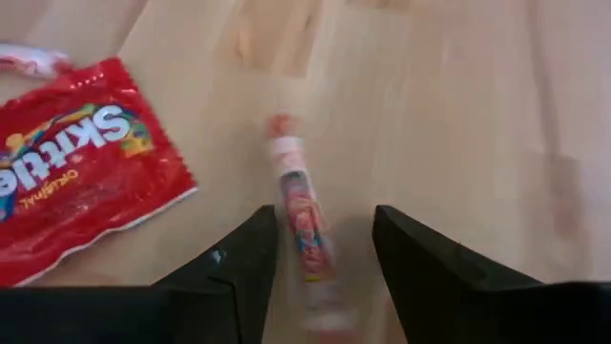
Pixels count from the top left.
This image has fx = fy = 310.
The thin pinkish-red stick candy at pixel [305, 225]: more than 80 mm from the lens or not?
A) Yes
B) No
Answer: A)
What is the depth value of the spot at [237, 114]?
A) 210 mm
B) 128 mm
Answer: B)
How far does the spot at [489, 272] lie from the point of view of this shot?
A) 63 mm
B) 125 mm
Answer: A)
